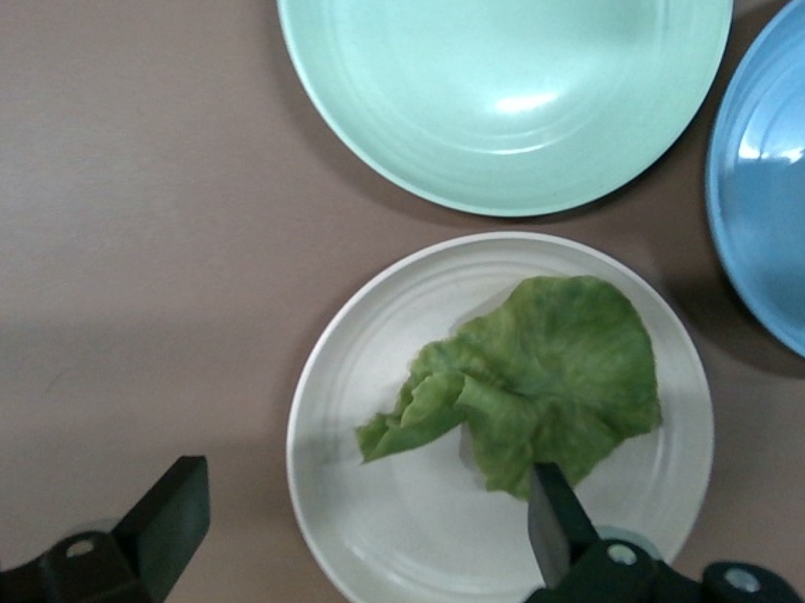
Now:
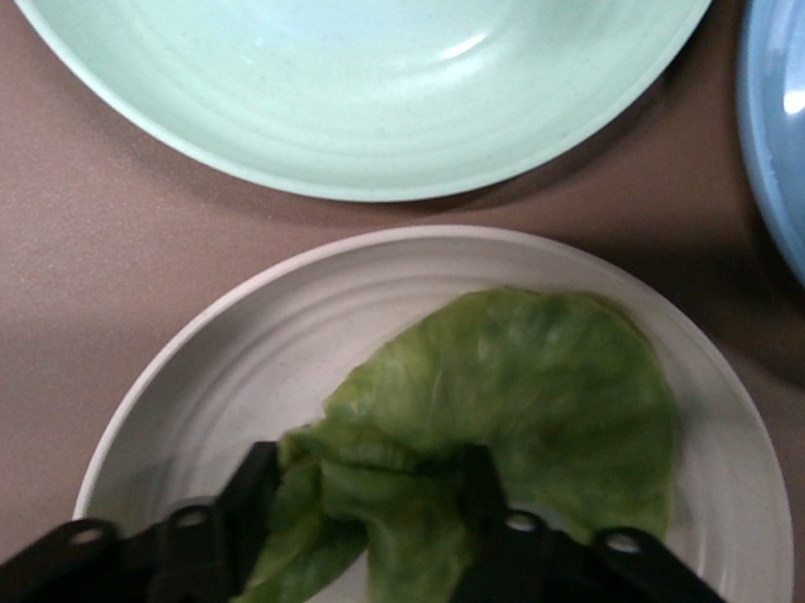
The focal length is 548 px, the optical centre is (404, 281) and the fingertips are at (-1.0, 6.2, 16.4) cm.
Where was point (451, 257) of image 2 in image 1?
[525, 252]
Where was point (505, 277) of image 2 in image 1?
[556, 267]
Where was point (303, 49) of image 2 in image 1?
[446, 118]
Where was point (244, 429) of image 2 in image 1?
[386, 346]
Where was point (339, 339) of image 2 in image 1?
[450, 296]
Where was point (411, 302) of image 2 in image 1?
[497, 277]
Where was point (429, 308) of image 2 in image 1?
[507, 282]
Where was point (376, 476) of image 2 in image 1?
[481, 383]
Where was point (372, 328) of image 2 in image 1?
[471, 291]
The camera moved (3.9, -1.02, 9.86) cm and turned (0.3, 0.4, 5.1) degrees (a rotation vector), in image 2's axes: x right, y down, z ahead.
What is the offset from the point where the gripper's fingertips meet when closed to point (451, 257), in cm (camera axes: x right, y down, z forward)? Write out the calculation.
In image 1: (525, 252)
Lens distortion: small
Without the rotation = (525, 252) rotated by (-0.3, -0.4, -5.1) degrees = (518, 244)
Parallax in x = 518 - 451 = 67 px
Pixels from centre = 518 - 404 = 114 px
Depth = (focal length * move right - pixels from centre * move ahead) / parallax = (548 * 3.9 - 114 * 9.86) / 67 = (2137.2 - 1124.04) / 67 = 1013.16 / 67 = 15.1 cm
Right of the camera = (x - centre x) * depth / focal length = (451 - 404) * 15.1 / 548 = 1.3 cm
Down from the camera = (y - centre y) * depth / focal length = (257 - 281) * 15.1 / 548 = -0.7 cm
Offset = (right, down, depth) - fingertips = (1.3, -0.7, 15.1) - (-1.0, 6.2, 16.4) = (2.3, -6.9, -1.3) cm
Is that point where the fingertips would close? no
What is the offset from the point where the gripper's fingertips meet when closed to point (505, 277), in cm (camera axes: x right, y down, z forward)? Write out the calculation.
In image 1: (556, 267)
Lens distortion: small
Without the rotation = (556, 267) rotated by (-0.3, -0.4, -5.1) degrees = (550, 257)
Parallax in x = 550 - 505 = 45 px
Pixels from centre = 550 - 404 = 146 px
Depth = (focal length * move right - pixels from centre * move ahead) / parallax = (548 * 3.9 - 146 * 9.86) / 45 = (2137.2 - 1439.56) / 45 = 697.64 / 45 = 15.5 cm
Right of the camera = (x - centre x) * depth / focal length = (505 - 404) * 15.5 / 548 = 2.9 cm
Down from the camera = (y - centre y) * depth / focal length = (277 - 281) * 15.5 / 548 = -0.1 cm
Offset = (right, down, depth) - fingertips = (2.9, -0.1, 15.5) - (-1.0, 6.2, 16.4) = (3.9, -6.3, -0.9) cm
Is that point where the fingertips would close? no
